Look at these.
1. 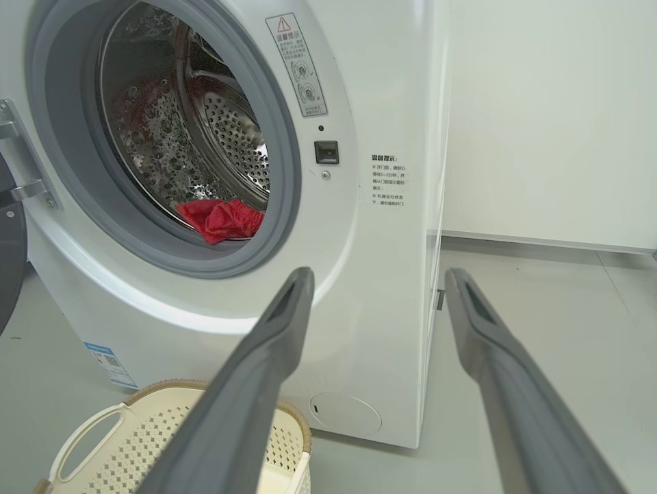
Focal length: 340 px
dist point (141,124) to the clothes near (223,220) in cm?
27.4cm
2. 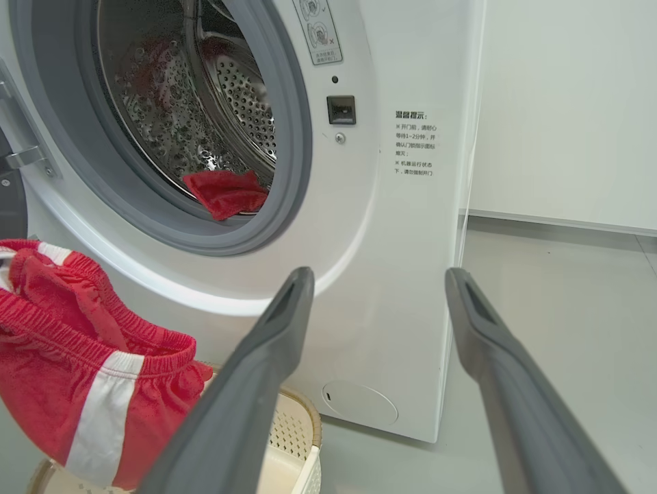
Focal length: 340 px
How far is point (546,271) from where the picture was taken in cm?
72.9cm
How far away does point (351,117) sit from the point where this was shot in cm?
24.7cm
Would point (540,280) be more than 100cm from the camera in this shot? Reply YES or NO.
NO
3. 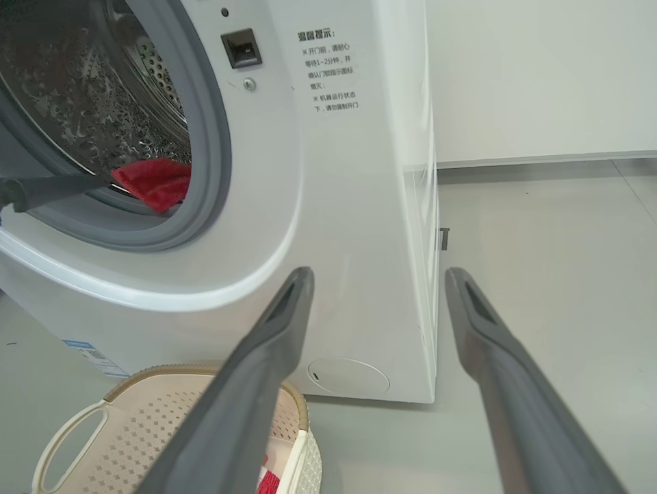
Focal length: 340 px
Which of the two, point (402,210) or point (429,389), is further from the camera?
point (429,389)
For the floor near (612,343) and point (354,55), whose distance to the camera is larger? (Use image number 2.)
the floor near (612,343)
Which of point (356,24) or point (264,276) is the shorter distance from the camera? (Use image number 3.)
point (356,24)
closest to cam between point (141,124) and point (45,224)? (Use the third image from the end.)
point (45,224)
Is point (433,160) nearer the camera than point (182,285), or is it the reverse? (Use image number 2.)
point (433,160)
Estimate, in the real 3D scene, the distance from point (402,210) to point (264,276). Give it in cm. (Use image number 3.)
15.5cm
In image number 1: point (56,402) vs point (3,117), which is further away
point (56,402)
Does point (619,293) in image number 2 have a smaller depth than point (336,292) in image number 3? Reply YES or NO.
NO
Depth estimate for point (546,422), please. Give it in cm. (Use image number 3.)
5.6cm
